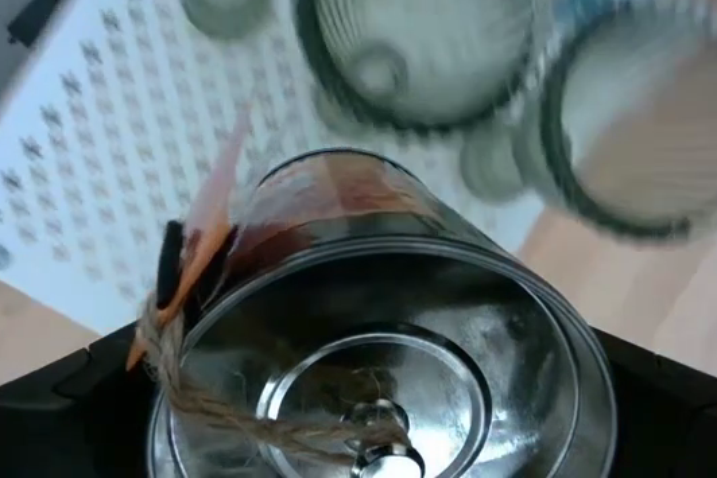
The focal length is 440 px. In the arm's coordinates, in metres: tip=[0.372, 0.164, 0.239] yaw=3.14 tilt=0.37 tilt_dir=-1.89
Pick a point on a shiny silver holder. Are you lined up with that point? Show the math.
Shiny silver holder: at (390, 357)
Spot straight below the gripper: (352, 316)
Gap right in the image ≈ -0.001 m
Gap up in the image ≈ -0.001 m
Image right, in the arm's axes = (cos(yaw), sin(yaw)) = (cos(3.14), sin(3.14)) = (-1.000, 0.002)
Image up, in the arm's axes = (-sin(yaw), cos(yaw)) = (-0.002, -1.000)
Move = gap right × image right + gap up × image up = -0.001 × (-1.000, 0.002) + (-0.001) × (-0.002, -1.000) = (0.001, 0.001) m
Goal = tip + move = (0.372, 0.164) + (0.001, 0.001) = (0.373, 0.165) m
Distance to move = √(0.001² + 0.001²) = 0.001 m
Lined up (within 0.02 m)? 0.001 < 0.02, so yes
